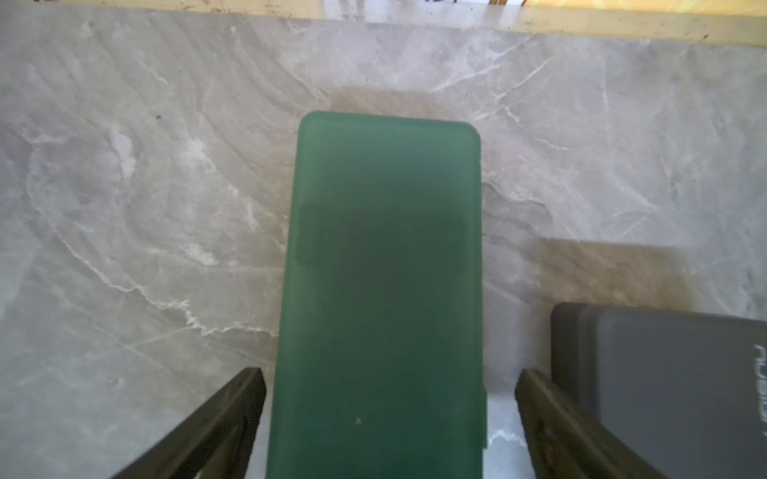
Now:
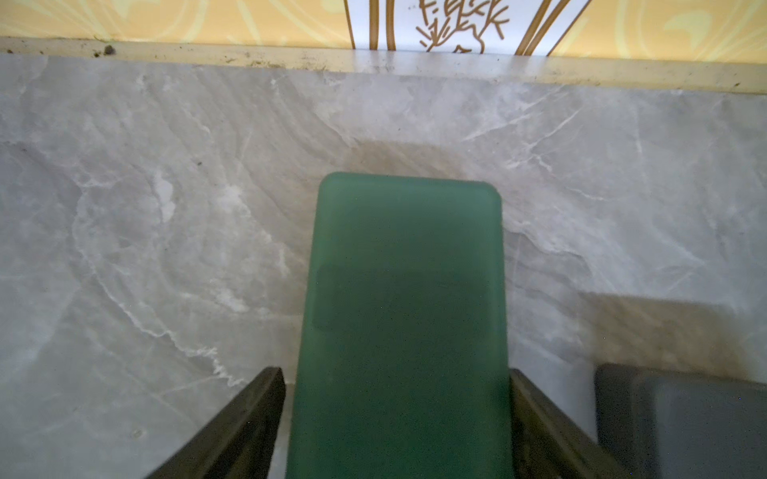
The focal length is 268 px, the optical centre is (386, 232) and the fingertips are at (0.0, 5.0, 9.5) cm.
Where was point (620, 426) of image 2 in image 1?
[568, 355]
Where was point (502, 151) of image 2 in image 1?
[471, 102]
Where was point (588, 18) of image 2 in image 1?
out of view
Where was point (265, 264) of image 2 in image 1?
[233, 219]
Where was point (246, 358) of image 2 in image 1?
[218, 309]
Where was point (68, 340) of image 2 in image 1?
[34, 297]
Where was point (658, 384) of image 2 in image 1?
[601, 313]
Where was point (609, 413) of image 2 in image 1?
[560, 346]
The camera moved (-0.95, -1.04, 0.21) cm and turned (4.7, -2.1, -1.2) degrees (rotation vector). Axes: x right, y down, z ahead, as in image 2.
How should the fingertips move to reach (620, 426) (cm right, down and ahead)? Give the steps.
In image 1: (568, 355)
Lens distortion: small, but non-square pixels can throw off triangulation
Estimated depth: about 9.4 cm
Right of the camera: about 8.2 cm
Down from the camera: about 6.4 cm
Offset = (right, down, depth) - fingertips = (8.2, 6.4, 9.4) - (0.0, 5.0, 9.5) = (8.2, 1.4, -0.1) cm
If I closed now, would that point be between the fingertips? no
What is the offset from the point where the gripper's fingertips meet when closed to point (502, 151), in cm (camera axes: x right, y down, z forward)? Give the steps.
In image 1: (471, 102)
Lens distortion: small, but non-square pixels can throw off triangulation
Estimated depth: about 13.1 cm
Right of the camera: about 5.7 cm
Down from the camera: about -3.7 cm
Offset = (right, down, depth) - fingertips = (5.7, -3.7, 13.1) - (0.0, 5.0, 9.5) = (5.7, -8.7, 3.6) cm
If I closed now, would that point be between the fingertips? no
